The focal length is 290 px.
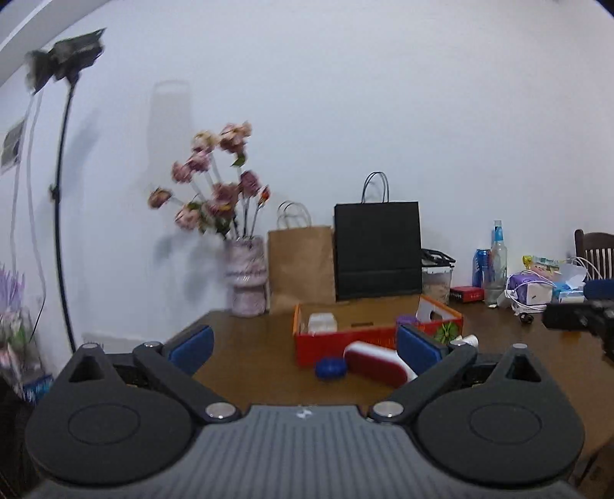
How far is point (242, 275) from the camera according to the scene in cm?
83.2

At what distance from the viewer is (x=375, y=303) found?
710 mm

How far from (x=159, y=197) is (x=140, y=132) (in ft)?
1.398

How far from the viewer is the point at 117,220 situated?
983 millimetres

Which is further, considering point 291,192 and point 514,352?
point 291,192

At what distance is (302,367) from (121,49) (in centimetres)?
159.5

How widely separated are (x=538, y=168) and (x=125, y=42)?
1.989m

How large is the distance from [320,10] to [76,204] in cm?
136.6

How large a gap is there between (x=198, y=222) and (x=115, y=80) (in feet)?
3.135

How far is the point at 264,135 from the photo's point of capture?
91.6 centimetres

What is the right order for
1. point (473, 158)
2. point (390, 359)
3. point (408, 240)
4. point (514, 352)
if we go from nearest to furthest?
point (514, 352), point (390, 359), point (408, 240), point (473, 158)

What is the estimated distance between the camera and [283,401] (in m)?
0.386

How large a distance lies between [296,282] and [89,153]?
3.642 ft

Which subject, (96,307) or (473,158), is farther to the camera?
(96,307)

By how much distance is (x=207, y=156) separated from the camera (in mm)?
706

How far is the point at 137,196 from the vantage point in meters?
0.968

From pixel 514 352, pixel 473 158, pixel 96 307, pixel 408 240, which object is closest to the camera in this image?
pixel 514 352

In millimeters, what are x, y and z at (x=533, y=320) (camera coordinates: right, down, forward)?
(583, 164, 550)

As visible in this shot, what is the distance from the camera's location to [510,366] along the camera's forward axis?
0.070 m

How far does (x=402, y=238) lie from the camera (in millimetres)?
804

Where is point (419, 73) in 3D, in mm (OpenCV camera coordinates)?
(425, -684, 851)

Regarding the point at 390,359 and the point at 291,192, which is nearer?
the point at 390,359

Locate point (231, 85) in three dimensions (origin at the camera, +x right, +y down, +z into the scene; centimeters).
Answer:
(-27.7, -63.4, 90.8)
